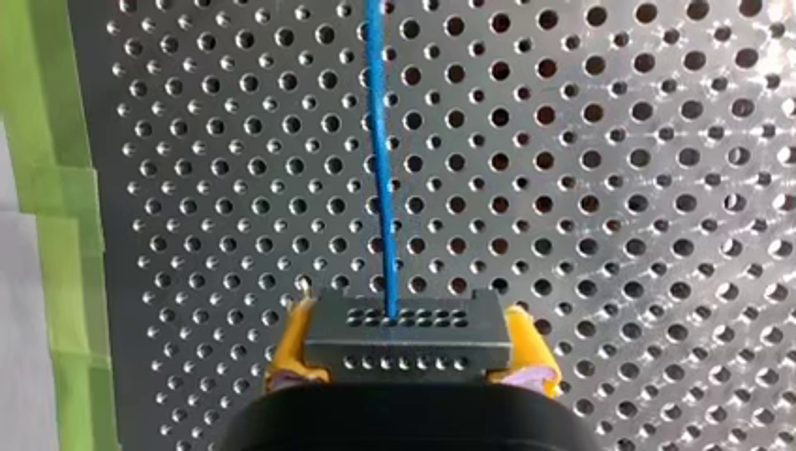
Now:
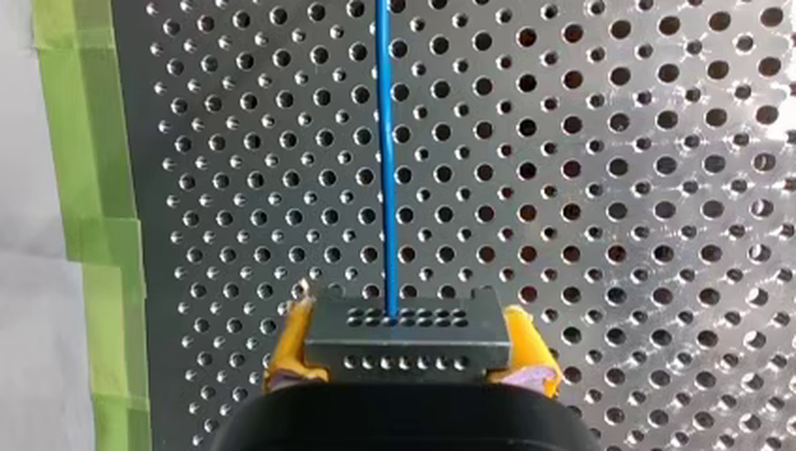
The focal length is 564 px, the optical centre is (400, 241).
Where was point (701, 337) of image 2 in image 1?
[672, 289]
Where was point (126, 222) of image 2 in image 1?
[81, 172]
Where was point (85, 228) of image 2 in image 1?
[37, 176]
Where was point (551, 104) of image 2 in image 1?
[525, 46]
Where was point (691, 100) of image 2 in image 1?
[669, 42]
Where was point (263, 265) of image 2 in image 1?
[226, 217]
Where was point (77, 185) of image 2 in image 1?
[29, 131]
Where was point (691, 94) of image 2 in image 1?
[669, 36]
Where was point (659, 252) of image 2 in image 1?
[633, 202]
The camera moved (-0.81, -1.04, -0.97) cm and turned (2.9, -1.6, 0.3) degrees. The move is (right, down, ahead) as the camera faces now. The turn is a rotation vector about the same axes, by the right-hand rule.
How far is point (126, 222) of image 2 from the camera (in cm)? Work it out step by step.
Match in image 1: (81, 172)
Lens distortion: small
Corrected for the turn = (81, 172) rotated by (-2.9, 1.6, -0.3) degrees = (103, 203)
Parallax in x = 103 − 126 = -23 px
Pixels from centre = 103 − 400 = -297 px
Depth = (focal length × move right − pixels from centre × move ahead) ÷ parallax = (564 × (-0.81) − (-297) × (-0.97)) ÷ (-23) = (-456.84 − 288.09) ÷ (-23) = -744.93 ÷ (-23) = 32.4 cm
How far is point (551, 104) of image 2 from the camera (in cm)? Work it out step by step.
Match in image 1: (525, 46)
Lens distortion: small
Corrected for the turn = (525, 46) rotated by (-2.9, 1.6, -0.3) degrees = (539, 76)
Parallax in y = 76 − 104 = -28 px
Pixels from centre = 76 − 241 = -165 px
Depth = (focal length × move down − pixels from centre × move ahead) ÷ parallax = (564 × (-1.04) − (-165) × (-0.97)) ÷ (-28) = (-586.56 − 160.05) ÷ (-28) = -746.61 ÷ (-28) = 26.7 cm
